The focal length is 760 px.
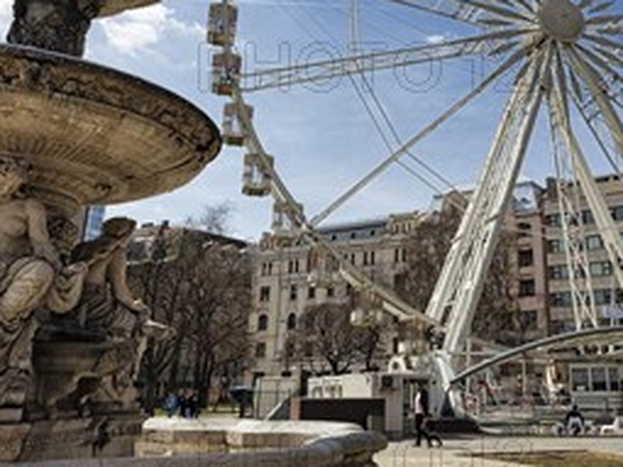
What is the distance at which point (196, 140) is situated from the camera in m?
6.09

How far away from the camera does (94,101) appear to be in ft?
17.9

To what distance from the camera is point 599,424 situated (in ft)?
93.5

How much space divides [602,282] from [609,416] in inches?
1245

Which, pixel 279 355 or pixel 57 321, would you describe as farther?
pixel 279 355

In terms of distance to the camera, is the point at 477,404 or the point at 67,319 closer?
the point at 67,319

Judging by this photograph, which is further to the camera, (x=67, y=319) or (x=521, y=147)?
(x=521, y=147)

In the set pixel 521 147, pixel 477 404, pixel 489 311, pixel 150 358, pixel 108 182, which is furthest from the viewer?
pixel 489 311

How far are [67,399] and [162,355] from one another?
36.5m

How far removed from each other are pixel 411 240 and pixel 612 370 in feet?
49.3

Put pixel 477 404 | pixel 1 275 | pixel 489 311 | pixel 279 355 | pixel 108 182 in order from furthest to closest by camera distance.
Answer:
pixel 279 355 > pixel 489 311 > pixel 477 404 > pixel 108 182 > pixel 1 275

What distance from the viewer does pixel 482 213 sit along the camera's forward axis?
77.7 feet

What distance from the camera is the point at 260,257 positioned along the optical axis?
7501 centimetres

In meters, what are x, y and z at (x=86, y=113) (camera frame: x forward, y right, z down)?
(5.55, -1.52, -0.85)

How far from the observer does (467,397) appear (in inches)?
1030

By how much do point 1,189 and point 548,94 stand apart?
2058 centimetres

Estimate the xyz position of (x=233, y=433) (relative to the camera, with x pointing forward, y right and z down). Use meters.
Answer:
(7.15, -0.63, 1.71)

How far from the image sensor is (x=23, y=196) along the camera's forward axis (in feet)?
19.4

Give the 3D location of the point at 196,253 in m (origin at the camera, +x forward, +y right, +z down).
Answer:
(43.26, -5.94, 0.87)

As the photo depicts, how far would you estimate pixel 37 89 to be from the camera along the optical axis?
5.33 m

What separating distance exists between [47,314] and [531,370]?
180 ft

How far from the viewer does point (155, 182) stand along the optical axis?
21.9 feet

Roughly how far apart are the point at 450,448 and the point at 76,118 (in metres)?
15.4
